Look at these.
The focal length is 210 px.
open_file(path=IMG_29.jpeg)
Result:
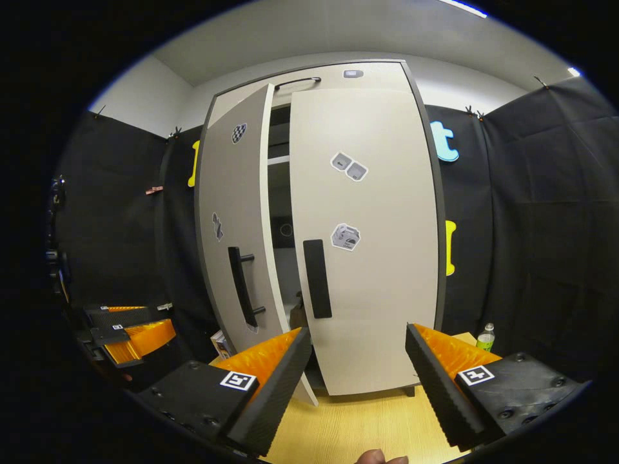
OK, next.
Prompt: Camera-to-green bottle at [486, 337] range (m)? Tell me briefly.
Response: It's about 0.418m away.

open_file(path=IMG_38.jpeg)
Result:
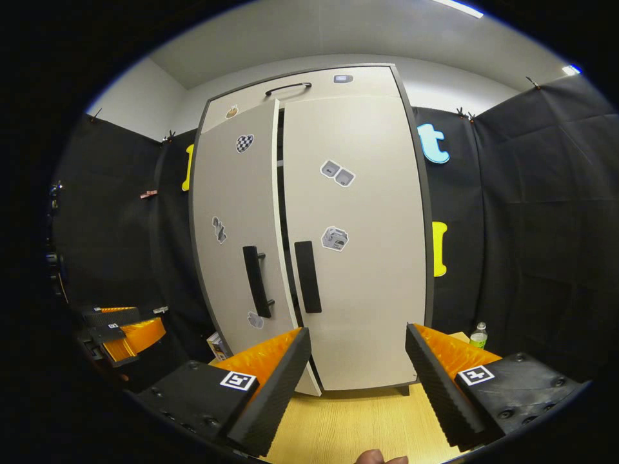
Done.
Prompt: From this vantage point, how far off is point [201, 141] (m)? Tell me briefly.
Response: The camera is 0.416m from point [201, 141].

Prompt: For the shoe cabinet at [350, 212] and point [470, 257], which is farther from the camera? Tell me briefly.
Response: That's point [470, 257].

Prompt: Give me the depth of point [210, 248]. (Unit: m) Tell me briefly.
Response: The camera is 0.404m from point [210, 248].

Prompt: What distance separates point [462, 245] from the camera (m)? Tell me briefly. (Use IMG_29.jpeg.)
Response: It's about 0.882m away.

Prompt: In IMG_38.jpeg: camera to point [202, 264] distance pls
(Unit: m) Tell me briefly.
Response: I'd say 0.421m.

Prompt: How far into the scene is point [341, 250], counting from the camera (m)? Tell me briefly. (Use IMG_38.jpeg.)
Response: I'd estimate 0.366m.

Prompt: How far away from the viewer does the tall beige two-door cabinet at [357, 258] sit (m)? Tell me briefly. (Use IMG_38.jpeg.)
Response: Looks like 0.364m.

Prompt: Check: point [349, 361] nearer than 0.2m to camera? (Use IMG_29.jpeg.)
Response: No.

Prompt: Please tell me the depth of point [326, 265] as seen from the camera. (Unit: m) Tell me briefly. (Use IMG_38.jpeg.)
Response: 0.370m from the camera.

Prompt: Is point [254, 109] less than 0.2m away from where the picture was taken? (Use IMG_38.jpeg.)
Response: No.

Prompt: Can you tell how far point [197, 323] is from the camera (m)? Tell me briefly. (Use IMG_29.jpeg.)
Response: About 0.945m from the camera.

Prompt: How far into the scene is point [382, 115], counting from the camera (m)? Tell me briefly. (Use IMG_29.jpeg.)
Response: I'd estimate 0.331m.

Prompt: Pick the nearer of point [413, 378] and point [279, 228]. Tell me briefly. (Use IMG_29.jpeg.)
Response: It's point [413, 378].

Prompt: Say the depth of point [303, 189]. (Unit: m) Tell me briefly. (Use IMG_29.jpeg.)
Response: Roughly 0.351m.

